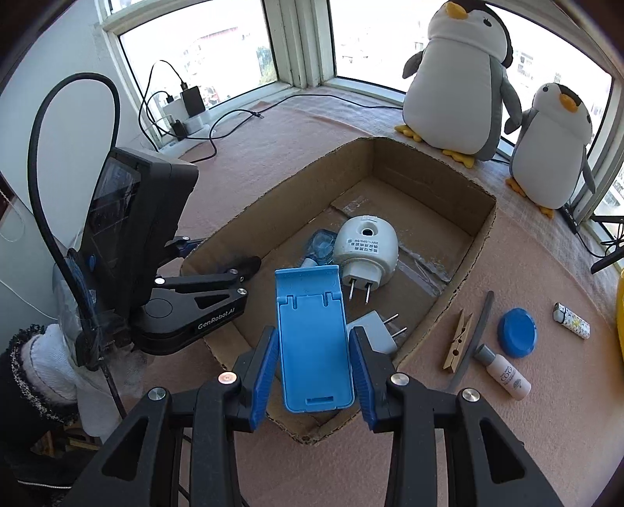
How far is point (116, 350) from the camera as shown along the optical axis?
0.308 feet

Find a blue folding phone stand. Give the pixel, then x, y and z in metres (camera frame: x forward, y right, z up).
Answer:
[312,339], at (0.119, -0.001, -0.035)

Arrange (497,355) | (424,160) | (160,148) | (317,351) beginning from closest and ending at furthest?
(317,351), (497,355), (424,160), (160,148)

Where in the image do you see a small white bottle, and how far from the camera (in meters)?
[505, 376], 0.143 meters

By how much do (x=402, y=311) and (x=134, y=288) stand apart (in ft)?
0.647

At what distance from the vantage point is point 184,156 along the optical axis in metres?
0.395

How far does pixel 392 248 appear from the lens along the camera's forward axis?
0.179m

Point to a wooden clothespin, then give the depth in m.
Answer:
(458, 341), 0.176 m

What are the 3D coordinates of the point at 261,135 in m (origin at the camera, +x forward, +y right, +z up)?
(0.389, -0.095, 0.251)

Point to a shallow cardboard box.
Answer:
(464,257)

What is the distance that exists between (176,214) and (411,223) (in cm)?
22.6

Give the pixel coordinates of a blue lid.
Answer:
[517,332]

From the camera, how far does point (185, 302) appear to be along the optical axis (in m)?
0.132

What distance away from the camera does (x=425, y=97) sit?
0.276 m

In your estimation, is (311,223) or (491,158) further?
(491,158)

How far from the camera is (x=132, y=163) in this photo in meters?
0.085

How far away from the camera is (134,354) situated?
4.30 inches

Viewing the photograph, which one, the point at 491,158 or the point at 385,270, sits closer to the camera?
the point at 385,270

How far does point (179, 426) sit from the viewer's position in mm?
60

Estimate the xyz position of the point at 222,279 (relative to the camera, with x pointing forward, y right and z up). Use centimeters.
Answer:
(17.0, -6.7, -0.6)

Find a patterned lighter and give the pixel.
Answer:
(571, 319)

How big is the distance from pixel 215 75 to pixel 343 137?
0.379 meters

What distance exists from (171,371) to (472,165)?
19.59 inches
